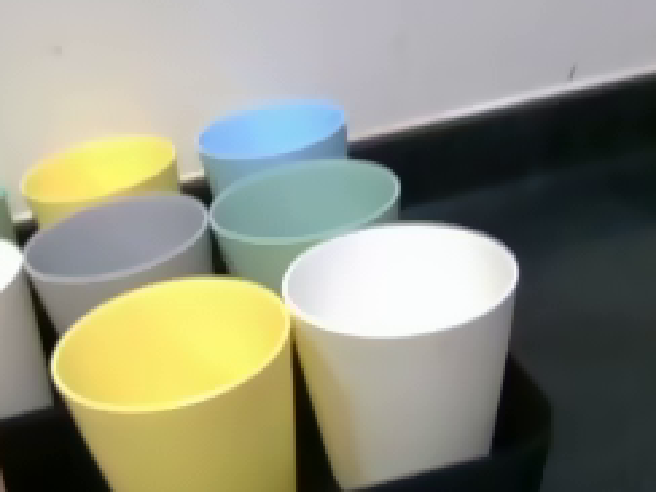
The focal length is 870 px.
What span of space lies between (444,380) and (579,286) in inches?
7.64

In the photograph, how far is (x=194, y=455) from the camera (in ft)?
0.822

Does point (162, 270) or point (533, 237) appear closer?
point (162, 270)

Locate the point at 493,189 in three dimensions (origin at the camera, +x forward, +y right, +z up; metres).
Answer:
(0.545, 0.100, 0.033)

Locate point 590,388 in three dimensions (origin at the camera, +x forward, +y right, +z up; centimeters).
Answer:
(36.6, 10.9, -6.0)

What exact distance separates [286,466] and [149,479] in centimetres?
4.7

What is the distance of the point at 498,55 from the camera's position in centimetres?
51.6

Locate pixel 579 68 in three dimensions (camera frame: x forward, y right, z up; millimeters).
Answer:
(534, 147, 103)

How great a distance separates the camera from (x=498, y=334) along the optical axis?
0.270m

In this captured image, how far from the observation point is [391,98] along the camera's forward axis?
1.668ft

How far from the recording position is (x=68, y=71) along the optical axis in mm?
466

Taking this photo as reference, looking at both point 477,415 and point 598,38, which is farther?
point 598,38

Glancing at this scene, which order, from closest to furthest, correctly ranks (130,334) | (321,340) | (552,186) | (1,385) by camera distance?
1. (321,340)
2. (130,334)
3. (1,385)
4. (552,186)

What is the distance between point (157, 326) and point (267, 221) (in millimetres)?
95

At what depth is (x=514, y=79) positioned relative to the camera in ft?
1.722

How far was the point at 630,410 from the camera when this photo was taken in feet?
1.146

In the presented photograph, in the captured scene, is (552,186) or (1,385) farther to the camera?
(552,186)

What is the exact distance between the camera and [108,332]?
294 mm

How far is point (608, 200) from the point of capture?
51.9cm

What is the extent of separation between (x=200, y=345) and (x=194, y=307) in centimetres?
1.4

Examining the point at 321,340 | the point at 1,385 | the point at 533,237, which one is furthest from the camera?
the point at 533,237

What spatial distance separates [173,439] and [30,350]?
12.9 centimetres

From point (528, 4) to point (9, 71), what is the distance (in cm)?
28.6
